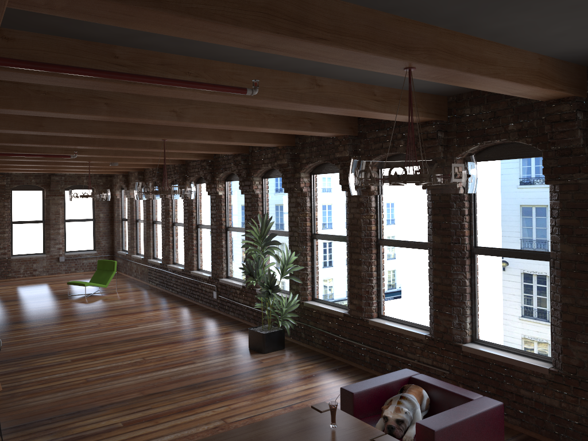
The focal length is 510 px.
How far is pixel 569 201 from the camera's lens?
179 inches

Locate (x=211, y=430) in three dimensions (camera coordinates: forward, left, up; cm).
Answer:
(506, 83, -233)

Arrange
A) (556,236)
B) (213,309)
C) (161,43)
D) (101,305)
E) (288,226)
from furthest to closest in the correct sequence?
(101,305)
(213,309)
(288,226)
(556,236)
(161,43)

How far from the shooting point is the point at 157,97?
5.23m

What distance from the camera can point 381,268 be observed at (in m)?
6.74

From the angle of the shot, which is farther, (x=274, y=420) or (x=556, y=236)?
(x=556, y=236)

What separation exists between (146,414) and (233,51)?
13.1ft

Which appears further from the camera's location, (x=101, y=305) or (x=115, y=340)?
(x=101, y=305)

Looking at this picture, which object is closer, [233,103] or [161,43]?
[161,43]

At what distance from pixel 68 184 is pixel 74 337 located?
8.62 m

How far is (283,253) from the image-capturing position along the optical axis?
777cm

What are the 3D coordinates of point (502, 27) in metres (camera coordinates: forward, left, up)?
(3.31, -1.35, 1.10)

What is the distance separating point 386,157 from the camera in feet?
9.70

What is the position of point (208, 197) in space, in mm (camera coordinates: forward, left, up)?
(11172, 1873, -6)

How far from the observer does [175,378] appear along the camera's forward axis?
6.58 m

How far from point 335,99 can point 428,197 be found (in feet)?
6.37

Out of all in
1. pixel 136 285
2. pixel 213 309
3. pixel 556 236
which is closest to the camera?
pixel 556 236

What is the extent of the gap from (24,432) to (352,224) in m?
4.44

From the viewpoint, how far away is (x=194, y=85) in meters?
3.24

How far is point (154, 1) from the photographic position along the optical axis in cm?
221

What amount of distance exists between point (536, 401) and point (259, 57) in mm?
4055

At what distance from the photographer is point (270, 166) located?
28.2ft

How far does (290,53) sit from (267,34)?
360 millimetres
